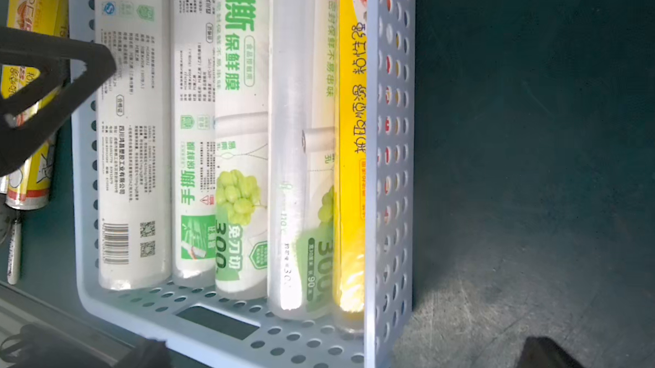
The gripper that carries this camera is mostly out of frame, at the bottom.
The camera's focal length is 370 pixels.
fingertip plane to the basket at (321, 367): 6.7 cm
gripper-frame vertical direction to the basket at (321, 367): down
